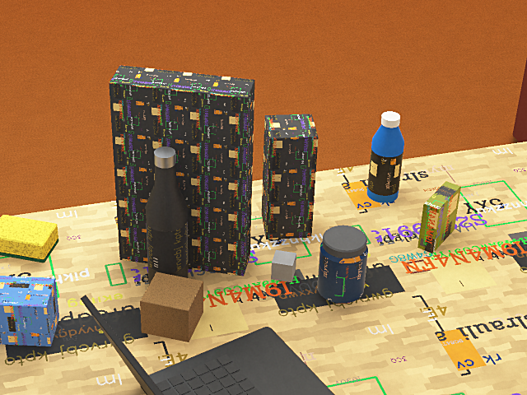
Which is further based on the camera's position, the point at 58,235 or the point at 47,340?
the point at 58,235

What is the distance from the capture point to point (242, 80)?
1.517m

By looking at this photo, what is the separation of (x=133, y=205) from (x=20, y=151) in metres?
1.912

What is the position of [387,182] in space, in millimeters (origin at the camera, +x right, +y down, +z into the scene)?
(206, -25, 1801)

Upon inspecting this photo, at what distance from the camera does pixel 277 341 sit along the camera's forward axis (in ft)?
4.984

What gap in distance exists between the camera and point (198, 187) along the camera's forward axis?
1.575m

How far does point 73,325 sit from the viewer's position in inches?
61.15

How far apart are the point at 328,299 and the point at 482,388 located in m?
0.262

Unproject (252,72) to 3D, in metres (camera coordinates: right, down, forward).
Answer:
(-0.040, -0.448, 3.896)

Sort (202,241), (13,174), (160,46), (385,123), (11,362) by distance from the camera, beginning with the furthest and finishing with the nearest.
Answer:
(160,46)
(13,174)
(385,123)
(202,241)
(11,362)

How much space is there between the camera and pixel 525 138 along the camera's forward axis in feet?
11.490

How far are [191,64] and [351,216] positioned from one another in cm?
224.3

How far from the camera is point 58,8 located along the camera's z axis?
4.286 metres

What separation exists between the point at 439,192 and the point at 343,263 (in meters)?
0.240

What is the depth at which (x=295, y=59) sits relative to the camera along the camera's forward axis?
3.988 m

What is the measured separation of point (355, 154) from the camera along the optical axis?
3469 mm

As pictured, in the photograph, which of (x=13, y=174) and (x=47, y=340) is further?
(x=13, y=174)
